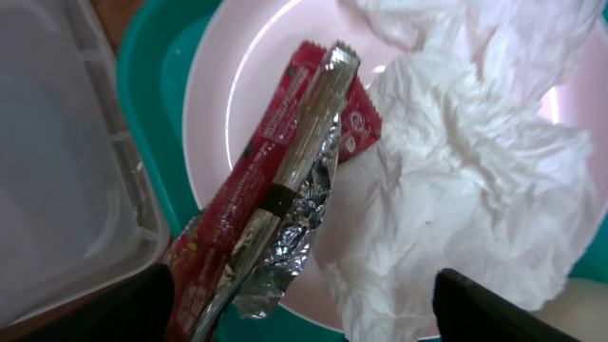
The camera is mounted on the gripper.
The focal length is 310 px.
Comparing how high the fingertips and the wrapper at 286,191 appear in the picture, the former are lower.
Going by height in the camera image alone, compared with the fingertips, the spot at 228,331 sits lower.
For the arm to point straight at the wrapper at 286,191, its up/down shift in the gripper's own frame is 0.7 inches up.
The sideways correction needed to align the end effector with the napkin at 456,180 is 2.9 inches right.
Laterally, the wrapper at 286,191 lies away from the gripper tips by 0.2 inches left.
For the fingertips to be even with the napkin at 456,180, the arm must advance 2.4 inches.
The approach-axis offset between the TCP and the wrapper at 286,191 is 1.1 inches.
